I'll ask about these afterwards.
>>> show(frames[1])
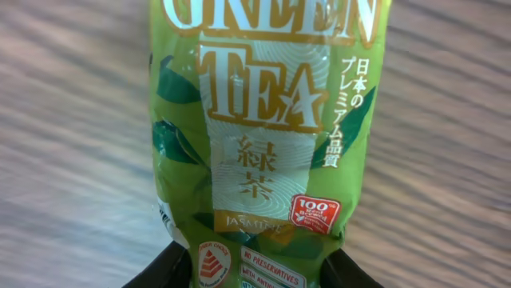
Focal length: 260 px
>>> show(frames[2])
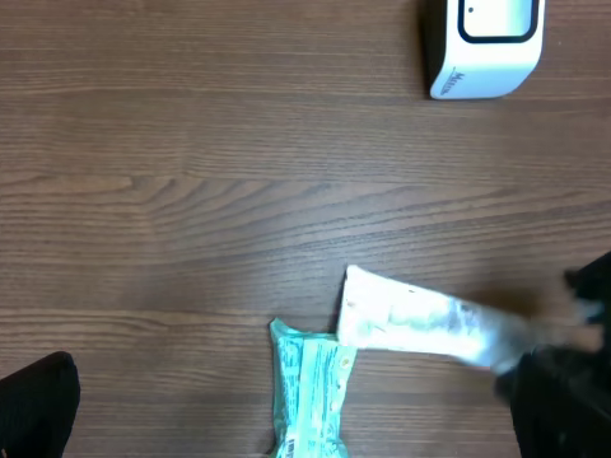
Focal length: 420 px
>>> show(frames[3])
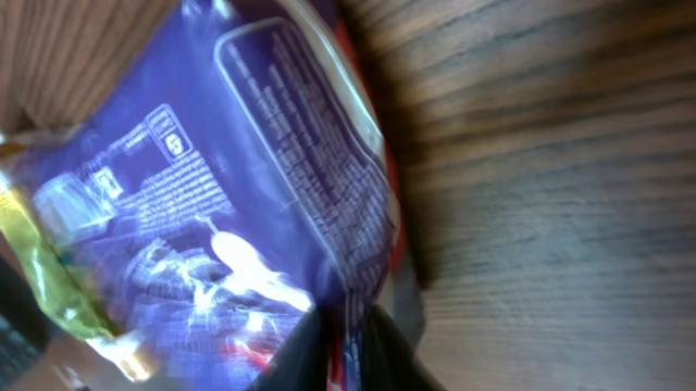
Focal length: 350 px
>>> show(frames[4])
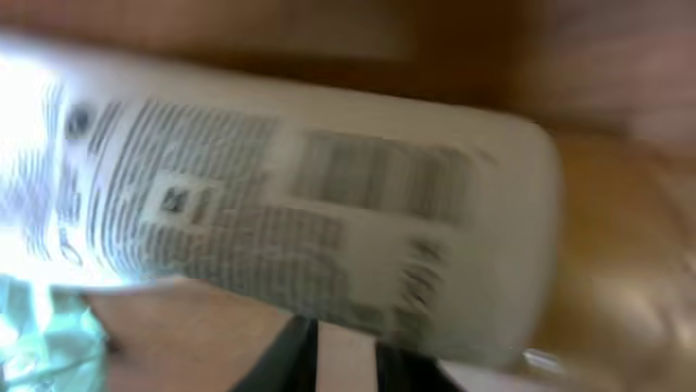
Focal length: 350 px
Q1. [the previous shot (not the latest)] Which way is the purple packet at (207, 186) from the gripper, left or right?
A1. left

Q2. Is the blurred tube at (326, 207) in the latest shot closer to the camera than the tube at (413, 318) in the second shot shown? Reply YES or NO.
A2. YES

